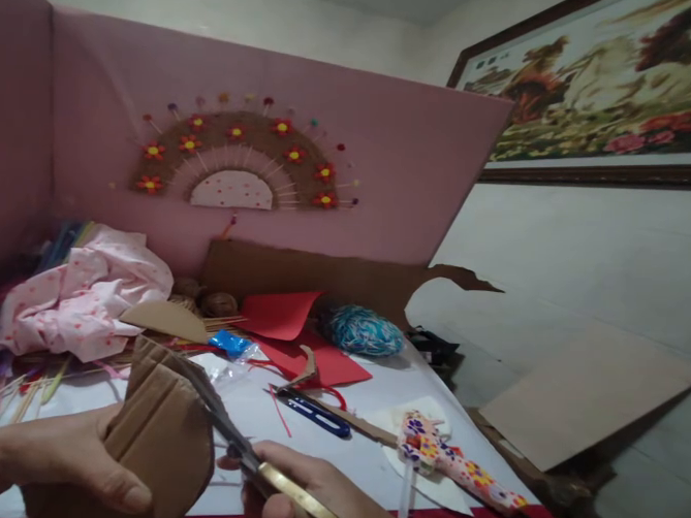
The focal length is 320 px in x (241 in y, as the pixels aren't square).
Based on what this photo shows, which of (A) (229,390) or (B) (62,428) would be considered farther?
(A) (229,390)

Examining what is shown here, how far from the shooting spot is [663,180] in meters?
1.368

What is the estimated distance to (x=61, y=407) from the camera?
274 millimetres

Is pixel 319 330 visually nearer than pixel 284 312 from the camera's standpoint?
No

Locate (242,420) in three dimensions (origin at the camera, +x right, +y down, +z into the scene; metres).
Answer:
(-0.119, 0.255, 0.357)

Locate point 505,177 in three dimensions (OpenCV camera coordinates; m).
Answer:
(0.659, -0.475, 1.729)

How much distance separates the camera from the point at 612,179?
57.00 inches

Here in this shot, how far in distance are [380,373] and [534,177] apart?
1434mm

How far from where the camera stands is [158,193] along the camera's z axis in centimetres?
51.7

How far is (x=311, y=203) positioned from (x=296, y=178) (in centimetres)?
6.9

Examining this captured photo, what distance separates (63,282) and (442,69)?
2.829m

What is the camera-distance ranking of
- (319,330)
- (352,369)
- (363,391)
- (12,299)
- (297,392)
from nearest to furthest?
1. (12,299)
2. (297,392)
3. (363,391)
4. (352,369)
5. (319,330)

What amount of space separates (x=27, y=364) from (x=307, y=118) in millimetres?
640

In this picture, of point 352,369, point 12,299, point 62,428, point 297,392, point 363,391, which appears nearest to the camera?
point 62,428

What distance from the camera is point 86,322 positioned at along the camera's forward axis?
32.6 centimetres

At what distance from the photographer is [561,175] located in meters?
1.562

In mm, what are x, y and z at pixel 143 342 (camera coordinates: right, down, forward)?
(-154, 87, 216)

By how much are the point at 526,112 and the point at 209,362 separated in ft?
6.464

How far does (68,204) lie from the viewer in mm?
472

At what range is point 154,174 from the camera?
0.497 meters

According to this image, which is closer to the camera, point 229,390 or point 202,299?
point 229,390

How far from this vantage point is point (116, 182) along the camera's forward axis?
48.3 cm

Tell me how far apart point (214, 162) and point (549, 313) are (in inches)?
59.87
